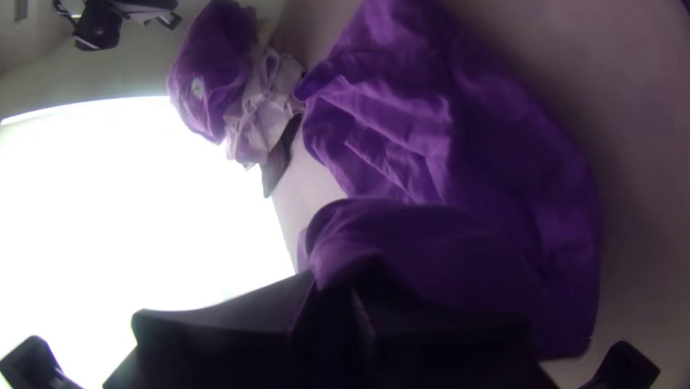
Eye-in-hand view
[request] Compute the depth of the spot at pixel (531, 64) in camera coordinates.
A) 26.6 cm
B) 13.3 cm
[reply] B
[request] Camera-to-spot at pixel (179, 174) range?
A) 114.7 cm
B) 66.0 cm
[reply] B
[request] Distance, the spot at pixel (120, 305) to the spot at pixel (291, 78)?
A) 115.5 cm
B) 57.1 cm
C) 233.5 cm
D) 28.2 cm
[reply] B
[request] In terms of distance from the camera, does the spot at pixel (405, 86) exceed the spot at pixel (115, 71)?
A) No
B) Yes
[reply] A
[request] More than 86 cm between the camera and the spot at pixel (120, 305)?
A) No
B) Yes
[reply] A
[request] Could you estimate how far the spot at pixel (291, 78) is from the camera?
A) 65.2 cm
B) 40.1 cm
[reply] B
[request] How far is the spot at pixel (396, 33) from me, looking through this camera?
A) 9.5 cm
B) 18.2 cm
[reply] B
